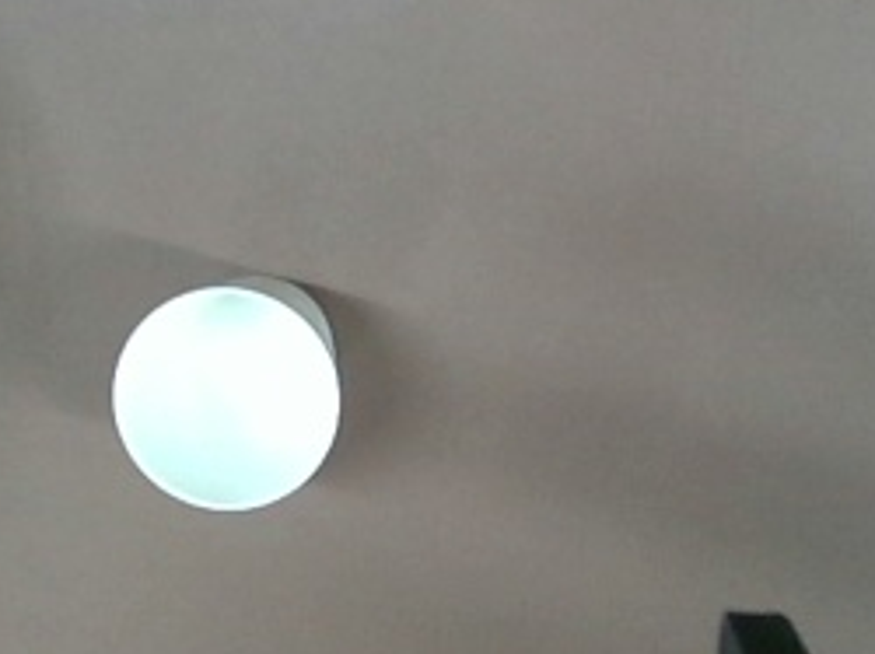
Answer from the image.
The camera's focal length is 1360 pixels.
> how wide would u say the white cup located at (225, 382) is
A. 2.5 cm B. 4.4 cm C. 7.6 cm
C.
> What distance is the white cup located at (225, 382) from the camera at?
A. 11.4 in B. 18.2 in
B.
